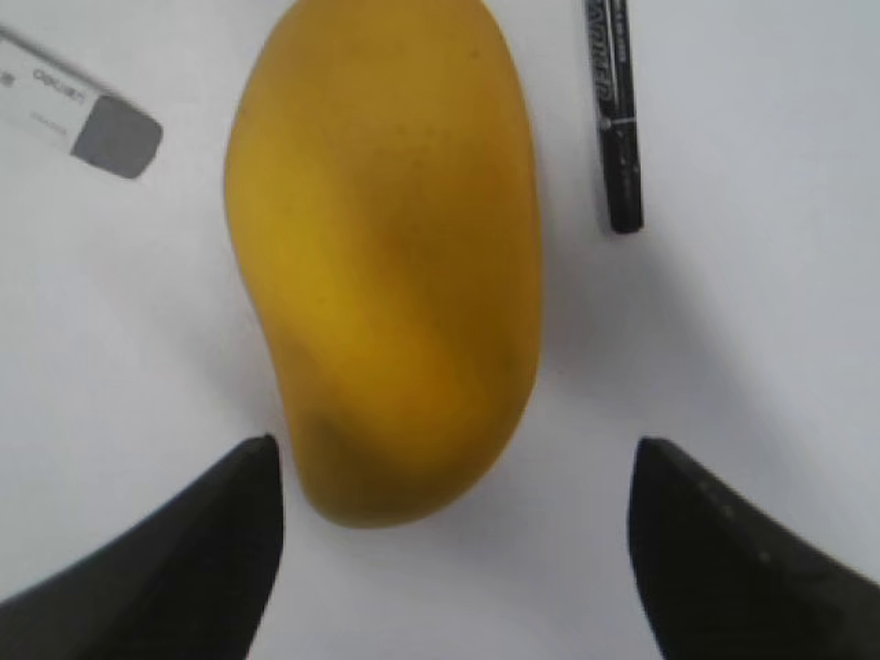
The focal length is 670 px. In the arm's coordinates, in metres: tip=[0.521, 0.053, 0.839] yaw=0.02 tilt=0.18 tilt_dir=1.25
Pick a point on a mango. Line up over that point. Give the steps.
Mango: pixel (382, 191)
Spot straight below the gripper: (448, 455)
Gap right in the picture ≈ -0.012 m
Gap up in the picture ≈ 0.051 m
Picture right, in the arm's axes = (cos(yaw), sin(yaw)) = (cos(0.02), sin(0.02)) = (1.000, 0.020)
Picture up, in the arm's axes = (-sin(yaw), cos(yaw)) = (-0.020, 1.000)
Move = gap right × picture right + gap up × picture up = -0.012 × (1.000, 0.020) + 0.051 × (-0.020, 1.000) = (-0.013, 0.051) m
Goal = tip + move = (0.521, 0.053) + (-0.013, 0.051) = (0.508, 0.104) m
Distance to move = √((-0.013)² + 0.051²) = 0.053 m
Lined up already (within 0.02 m)? 0.053 ≥ 0.02, so no
